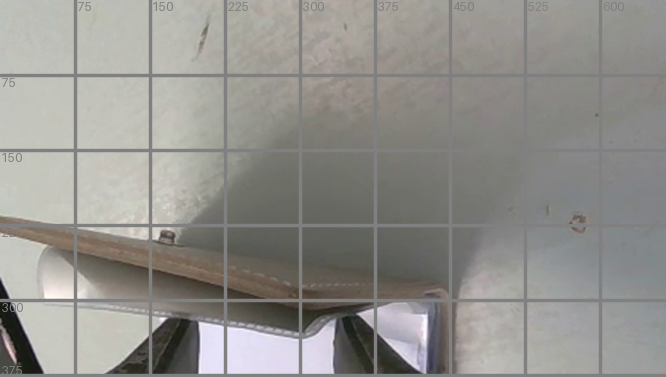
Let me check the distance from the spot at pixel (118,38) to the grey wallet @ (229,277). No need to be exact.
117 millimetres
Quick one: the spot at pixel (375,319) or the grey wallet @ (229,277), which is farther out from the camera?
The spot at pixel (375,319), I'd say.
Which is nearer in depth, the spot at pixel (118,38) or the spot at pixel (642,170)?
Should be the spot at pixel (642,170).
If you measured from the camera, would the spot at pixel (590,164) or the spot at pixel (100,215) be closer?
the spot at pixel (590,164)
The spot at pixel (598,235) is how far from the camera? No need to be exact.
The spot at pixel (598,235) sits about 154 millimetres away.
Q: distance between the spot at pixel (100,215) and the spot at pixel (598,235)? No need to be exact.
approx 171 millimetres
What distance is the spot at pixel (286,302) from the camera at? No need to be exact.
It's roughly 130 millimetres from the lens.
